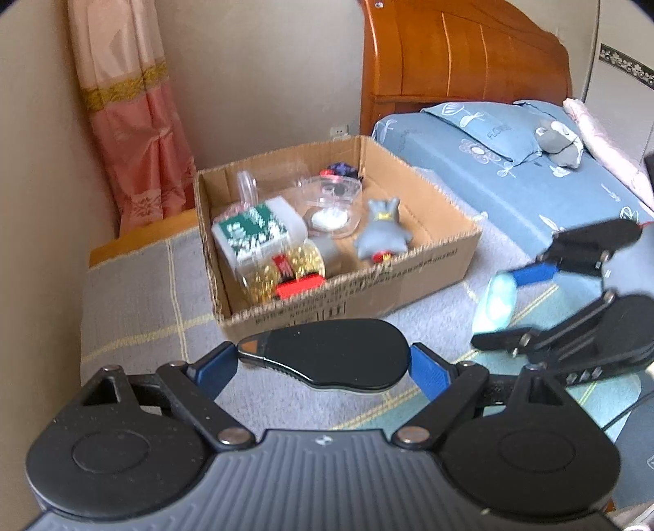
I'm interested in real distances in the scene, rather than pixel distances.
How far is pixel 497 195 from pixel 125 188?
95.5 cm

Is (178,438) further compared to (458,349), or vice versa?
(458,349)

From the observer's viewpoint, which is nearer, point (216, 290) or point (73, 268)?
point (216, 290)

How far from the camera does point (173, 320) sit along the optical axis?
285 mm

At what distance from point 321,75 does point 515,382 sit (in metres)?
1.189

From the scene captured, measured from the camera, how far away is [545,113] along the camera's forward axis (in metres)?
1.015

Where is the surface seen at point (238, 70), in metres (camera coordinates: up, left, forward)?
(0.693, 0.289, 0.834)

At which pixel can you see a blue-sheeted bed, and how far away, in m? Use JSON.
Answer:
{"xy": [531, 180], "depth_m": 0.721}

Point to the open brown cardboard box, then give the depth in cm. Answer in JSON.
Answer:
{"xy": [429, 262], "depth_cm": 25.4}

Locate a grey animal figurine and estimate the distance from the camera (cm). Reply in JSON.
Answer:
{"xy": [380, 237], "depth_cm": 28.9}

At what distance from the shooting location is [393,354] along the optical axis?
0.136 m

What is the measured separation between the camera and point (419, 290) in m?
0.284

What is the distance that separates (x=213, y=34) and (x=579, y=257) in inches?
42.60

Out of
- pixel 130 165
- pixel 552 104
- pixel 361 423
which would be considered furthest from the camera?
pixel 552 104

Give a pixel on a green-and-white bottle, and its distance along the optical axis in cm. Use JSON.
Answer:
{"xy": [256, 231], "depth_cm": 28.2}

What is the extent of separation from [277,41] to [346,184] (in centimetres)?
85.6

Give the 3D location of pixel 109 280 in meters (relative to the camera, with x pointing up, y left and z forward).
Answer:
(-0.008, 0.270, 0.316)

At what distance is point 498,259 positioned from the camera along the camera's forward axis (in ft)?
1.135

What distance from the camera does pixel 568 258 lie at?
17.1cm

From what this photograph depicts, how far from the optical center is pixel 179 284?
0.316m

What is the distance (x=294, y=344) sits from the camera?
0.463ft
